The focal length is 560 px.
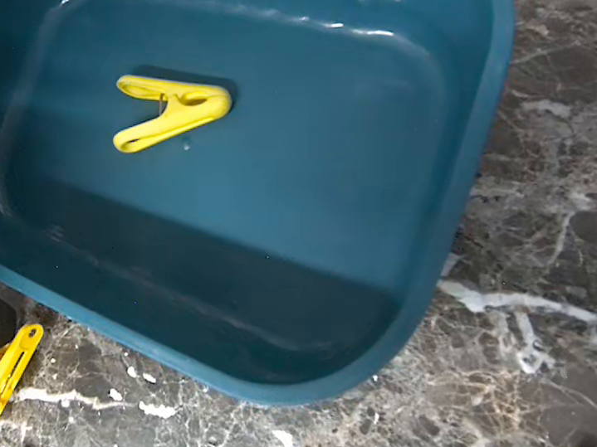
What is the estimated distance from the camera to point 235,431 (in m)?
0.242

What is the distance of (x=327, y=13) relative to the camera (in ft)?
0.851

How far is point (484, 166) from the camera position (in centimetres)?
24.5

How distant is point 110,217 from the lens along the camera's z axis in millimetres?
266

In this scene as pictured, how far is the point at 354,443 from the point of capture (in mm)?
234

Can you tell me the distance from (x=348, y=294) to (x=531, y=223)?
7.1 centimetres

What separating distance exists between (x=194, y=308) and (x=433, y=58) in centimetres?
14.1

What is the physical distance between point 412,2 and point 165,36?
119 mm

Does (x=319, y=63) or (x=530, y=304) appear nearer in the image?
(x=530, y=304)

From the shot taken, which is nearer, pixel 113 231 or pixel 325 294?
pixel 325 294

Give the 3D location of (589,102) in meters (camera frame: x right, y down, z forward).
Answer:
(0.104, -0.043, 0.243)

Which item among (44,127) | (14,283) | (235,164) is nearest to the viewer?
(14,283)

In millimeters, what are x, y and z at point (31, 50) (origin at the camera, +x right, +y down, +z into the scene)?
(-148, -90, 285)

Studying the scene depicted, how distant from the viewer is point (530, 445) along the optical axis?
0.739 ft

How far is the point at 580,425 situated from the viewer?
224 mm

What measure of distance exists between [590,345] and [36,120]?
26.6 centimetres

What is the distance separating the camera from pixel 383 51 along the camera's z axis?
0.257m

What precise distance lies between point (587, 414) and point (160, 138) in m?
0.195

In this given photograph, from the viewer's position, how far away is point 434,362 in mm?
235

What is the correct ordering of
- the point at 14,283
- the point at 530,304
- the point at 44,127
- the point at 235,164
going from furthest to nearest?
the point at 44,127 → the point at 235,164 → the point at 530,304 → the point at 14,283

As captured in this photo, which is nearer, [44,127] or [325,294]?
[325,294]

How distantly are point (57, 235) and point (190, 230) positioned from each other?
0.074m

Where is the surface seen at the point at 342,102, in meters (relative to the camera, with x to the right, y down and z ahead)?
(0.016, -0.049, 0.256)
